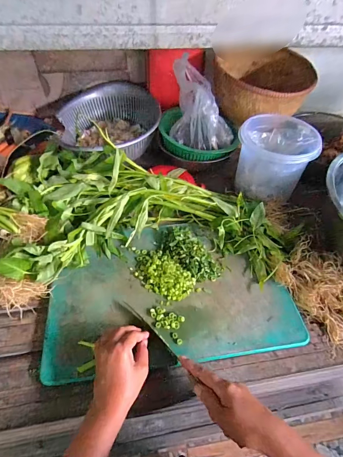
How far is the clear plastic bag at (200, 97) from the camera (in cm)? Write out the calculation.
Edge pixels: (176, 59), (217, 150)
Physical span ≈ 24.3 cm
Span in the image = √((217 - 176)² + (150 - 59)²) = 100 px
Focal length ≈ 290 px
Depth = focal length × physical span / span in the image = 290 × 24.3 / 100 = 70.5 cm
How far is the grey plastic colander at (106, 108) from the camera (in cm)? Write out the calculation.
Edge pixels: (56, 116), (161, 116)
Physical span ≈ 29.7 cm
Span in the image = 161 - 56 = 105 px
Depth = focal length × physical span / span in the image = 290 × 29.7 / 105 = 82.0 cm
